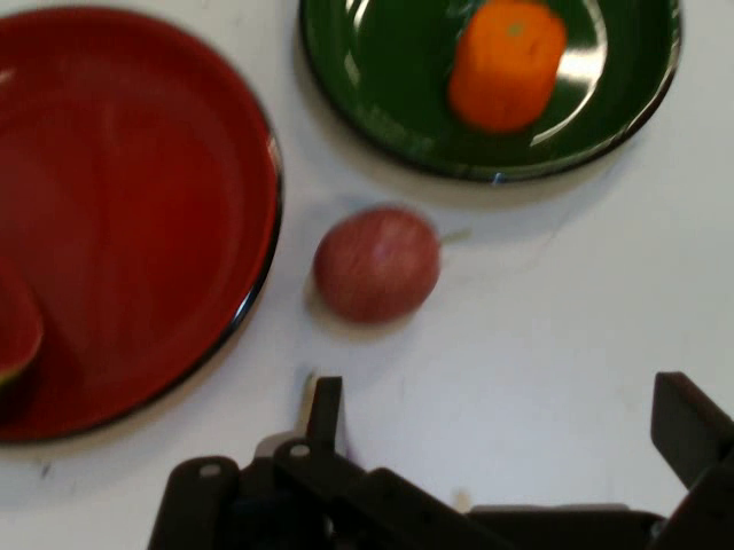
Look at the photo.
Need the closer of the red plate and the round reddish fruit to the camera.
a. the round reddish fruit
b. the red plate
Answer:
a. the round reddish fruit
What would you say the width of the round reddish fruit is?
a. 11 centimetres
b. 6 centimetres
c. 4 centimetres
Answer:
b. 6 centimetres
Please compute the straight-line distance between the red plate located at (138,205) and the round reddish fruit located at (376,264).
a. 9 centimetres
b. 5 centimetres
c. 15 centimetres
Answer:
c. 15 centimetres
